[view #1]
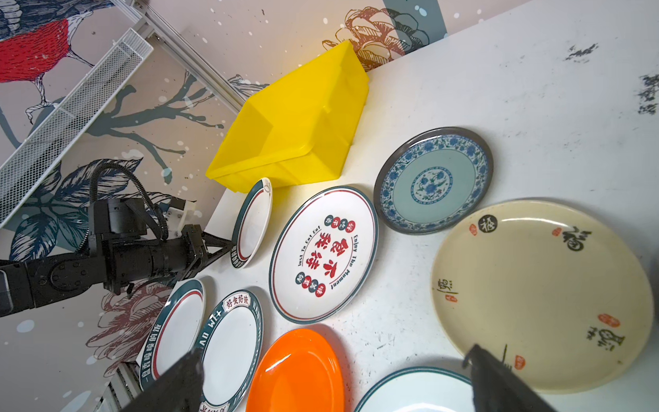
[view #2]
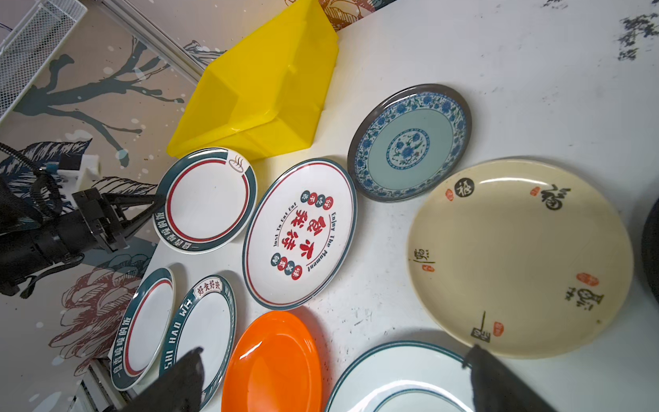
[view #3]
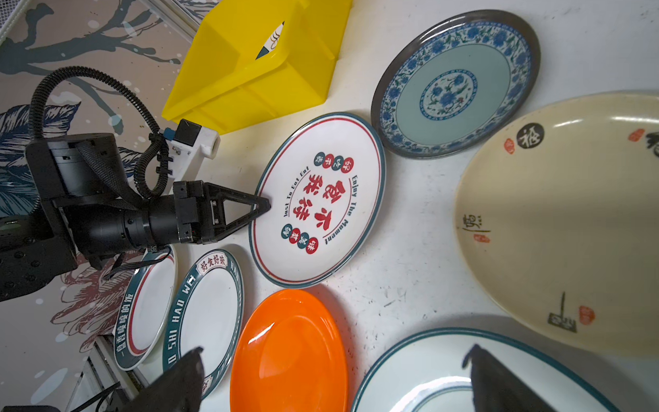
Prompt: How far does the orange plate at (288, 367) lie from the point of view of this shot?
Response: 267 mm

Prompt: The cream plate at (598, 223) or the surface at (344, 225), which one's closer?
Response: the cream plate at (598, 223)

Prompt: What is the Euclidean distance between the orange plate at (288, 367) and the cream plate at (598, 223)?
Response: 274 mm

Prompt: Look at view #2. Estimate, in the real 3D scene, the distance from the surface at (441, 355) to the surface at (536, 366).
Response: 63 mm

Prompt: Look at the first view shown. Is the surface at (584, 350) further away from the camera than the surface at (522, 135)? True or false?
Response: false

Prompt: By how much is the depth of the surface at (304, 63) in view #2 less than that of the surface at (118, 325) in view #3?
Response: 85 mm

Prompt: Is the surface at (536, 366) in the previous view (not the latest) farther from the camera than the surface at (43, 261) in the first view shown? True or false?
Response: false

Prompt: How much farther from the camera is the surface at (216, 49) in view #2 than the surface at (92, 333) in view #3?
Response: 116 mm

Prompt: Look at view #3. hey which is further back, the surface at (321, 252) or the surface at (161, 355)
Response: the surface at (161, 355)

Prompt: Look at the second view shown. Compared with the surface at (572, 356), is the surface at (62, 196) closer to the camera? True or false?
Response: false

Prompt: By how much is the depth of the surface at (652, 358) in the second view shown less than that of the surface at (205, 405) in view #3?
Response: 171 mm

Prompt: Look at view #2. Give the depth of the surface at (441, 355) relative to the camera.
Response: 204 mm

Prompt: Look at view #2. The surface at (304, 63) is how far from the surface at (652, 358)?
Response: 462 mm

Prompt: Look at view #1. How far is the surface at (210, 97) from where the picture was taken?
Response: 837 mm

